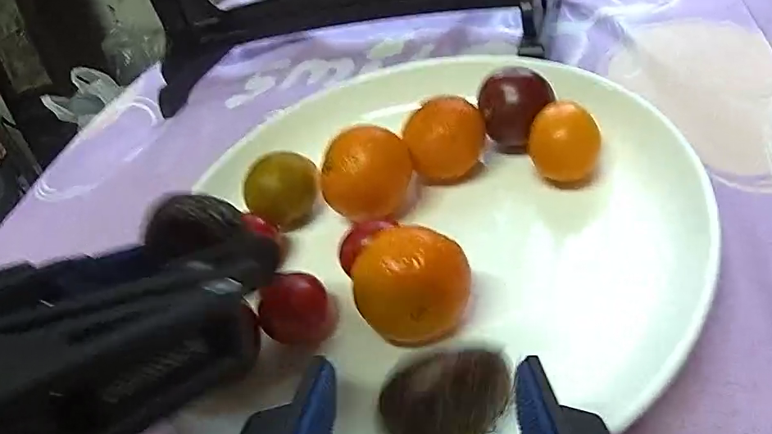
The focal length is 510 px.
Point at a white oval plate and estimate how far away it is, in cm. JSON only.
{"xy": [595, 277], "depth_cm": 19.7}
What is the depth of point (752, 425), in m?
0.143
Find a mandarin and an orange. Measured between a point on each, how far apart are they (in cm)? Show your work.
Mandarin: pixel (445, 133), depth: about 23.9 cm
Orange: pixel (408, 277), depth: about 17.4 cm
Offset across the image: about 6.6 cm
Depth offset = 23.9 - 17.4 = 6.5 cm
Total distance = sqrt(offset across the image^2 + depth offset^2) = sqrt(6.6^2 + 6.5^2) = 9.3 cm
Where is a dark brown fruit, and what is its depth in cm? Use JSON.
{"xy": [513, 96], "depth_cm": 24.3}
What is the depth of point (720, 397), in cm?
15.4
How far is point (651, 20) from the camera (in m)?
0.323
